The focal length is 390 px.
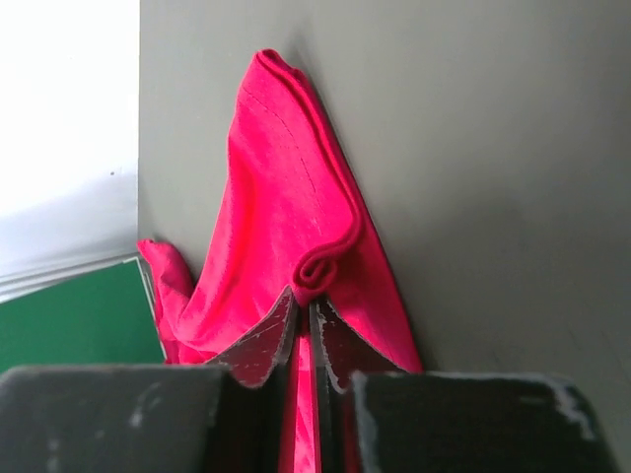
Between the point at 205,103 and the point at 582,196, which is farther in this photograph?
the point at 205,103

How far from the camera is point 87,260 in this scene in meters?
0.808

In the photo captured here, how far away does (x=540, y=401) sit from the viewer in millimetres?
33

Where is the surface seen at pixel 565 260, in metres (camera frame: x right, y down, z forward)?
(0.051, 0.004, 0.078)

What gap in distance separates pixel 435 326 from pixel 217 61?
0.621ft

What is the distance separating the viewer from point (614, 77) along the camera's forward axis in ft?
0.213

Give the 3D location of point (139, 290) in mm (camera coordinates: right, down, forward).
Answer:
(-324, 93, 708)

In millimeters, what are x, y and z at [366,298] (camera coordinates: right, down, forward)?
(18, 20, 135)

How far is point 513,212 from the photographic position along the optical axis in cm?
8.6

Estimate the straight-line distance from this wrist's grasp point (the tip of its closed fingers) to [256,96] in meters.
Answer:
0.081

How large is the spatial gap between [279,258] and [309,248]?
29mm

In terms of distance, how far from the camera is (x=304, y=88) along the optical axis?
141 millimetres

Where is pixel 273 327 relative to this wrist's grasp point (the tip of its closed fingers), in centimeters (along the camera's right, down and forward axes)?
(-0.7, 0.2, -5.0)

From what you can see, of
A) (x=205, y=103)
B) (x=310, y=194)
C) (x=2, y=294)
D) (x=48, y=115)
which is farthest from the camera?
(x=2, y=294)

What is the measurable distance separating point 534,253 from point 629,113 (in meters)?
0.031

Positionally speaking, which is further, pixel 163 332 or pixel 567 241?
pixel 163 332

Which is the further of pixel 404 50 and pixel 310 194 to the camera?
pixel 310 194

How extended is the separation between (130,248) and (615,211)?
0.912 m

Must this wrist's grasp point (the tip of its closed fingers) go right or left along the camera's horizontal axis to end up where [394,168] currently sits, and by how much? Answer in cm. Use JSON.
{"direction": "right", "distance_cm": 2.7}

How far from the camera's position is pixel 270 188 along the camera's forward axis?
6.99 inches

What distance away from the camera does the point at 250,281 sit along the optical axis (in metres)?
0.214

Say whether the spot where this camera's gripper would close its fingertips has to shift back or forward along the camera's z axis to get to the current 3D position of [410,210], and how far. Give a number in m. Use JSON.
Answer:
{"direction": "back", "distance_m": 0.035}

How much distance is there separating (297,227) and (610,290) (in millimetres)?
116

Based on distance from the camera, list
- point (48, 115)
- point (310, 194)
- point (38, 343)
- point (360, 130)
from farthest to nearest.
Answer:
point (38, 343)
point (48, 115)
point (310, 194)
point (360, 130)

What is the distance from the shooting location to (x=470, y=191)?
9.5 cm

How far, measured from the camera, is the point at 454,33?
89 millimetres

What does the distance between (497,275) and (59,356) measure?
755 mm
